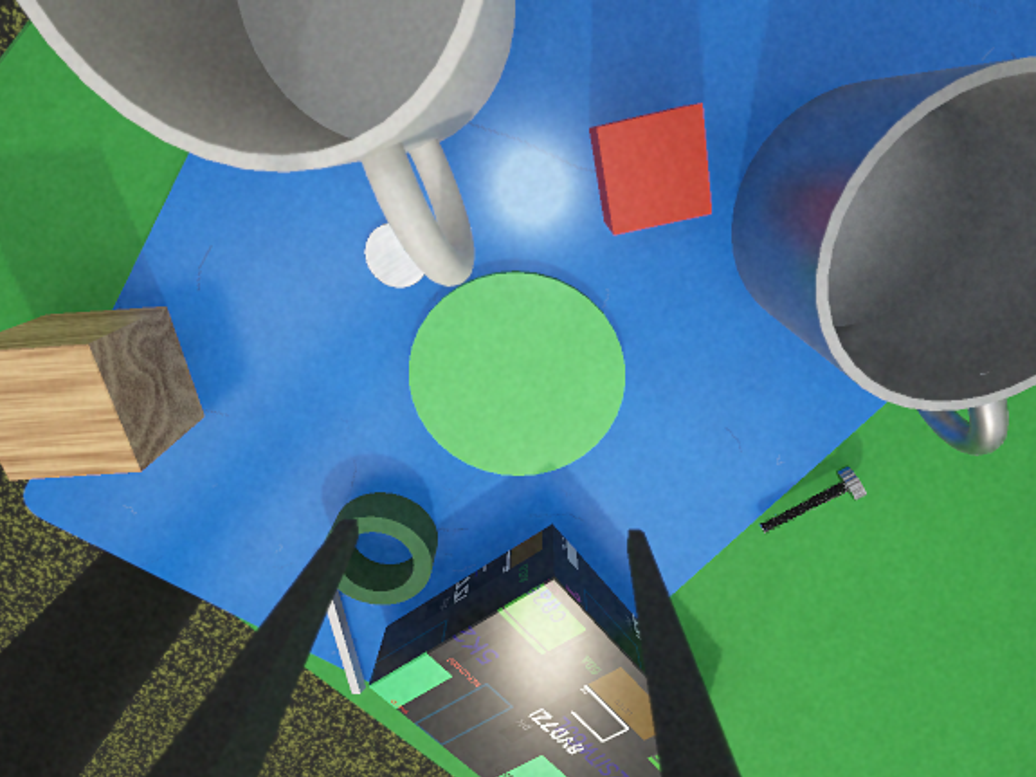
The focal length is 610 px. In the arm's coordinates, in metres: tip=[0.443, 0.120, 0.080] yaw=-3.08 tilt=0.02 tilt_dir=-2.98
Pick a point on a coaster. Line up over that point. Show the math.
Coaster: pixel (516, 374)
Spot straight below the gripper: (511, 358)
Offset right in the picture ≈ 0.002 m
Offset up in the picture ≈ -0.006 m
Picture right, in the arm's axes = (cos(yaw), sin(yaw)) = (cos(-3.08), sin(-3.08)) = (-0.998, -0.062)
Picture up, in the arm's axes = (-sin(yaw), cos(yaw)) = (0.062, -0.998)
Move = offset right * picture right + offset up * picture up = 0.002 * (-0.998, -0.062) + (-0.006) * (0.062, -0.998) = (-0.002, 0.006) m
Target = tip + move = (0.443, 0.120) + (-0.002, 0.006) = (0.441, 0.126) m
Length of the move = sqrt((-0.002)^2 + 0.006^2) = 0.006 m
Already lined up (within 0.02 m)? 0.006 < 0.02, so yes
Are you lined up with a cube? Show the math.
Cube: pixel (653, 168)
Spot straight below the gripper: (511, 358)
Offset right in the picture ≈ 0.042 m
Offset up in the picture ≈ 0.072 m
Picture right, in the arm's axes = (cos(yaw), sin(yaw)) = (cos(-3.08), sin(-3.08)) = (-0.998, -0.062)
Picture up, in the arm's axes = (-sin(yaw), cos(yaw)) = (0.062, -0.998)
Move = offset right * picture right + offset up * picture up = 0.042 * (-0.998, -0.062) + 0.072 * (0.062, -0.998) = (-0.037, -0.074) m
Target = tip + move = (0.443, 0.120) + (-0.037, -0.074) = (0.406, 0.046) m
Length of the move = sqrt((-0.037)^2 + (-0.074)^2) = 0.083 m
Lined up (within 0.02 m)? 0.083 >= 0.02, so no
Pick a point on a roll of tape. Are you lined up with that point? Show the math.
Roll of tape: pixel (402, 525)
Spot straight below the gripper: (511, 358)
Offset right in the picture ≈ -0.045 m
Offset up in the picture ≈ -0.069 m
Picture right, in the arm's axes = (cos(yaw), sin(yaw)) = (cos(-3.08), sin(-3.08)) = (-0.998, -0.062)
Picture up, in the arm's axes = (-sin(yaw), cos(yaw)) = (0.062, -0.998)
Move = offset right * picture right + offset up * picture up = -0.045 * (-0.998, -0.062) + (-0.069) * (0.062, -0.998) = (0.041, 0.072) m
Target = tip + move = (0.443, 0.120) + (0.041, 0.072) = (0.484, 0.192) m
Length of the move = sqrt(0.041^2 + 0.072^2) = 0.083 m
Lined up (within 0.02 m)? 0.083 >= 0.02, so no
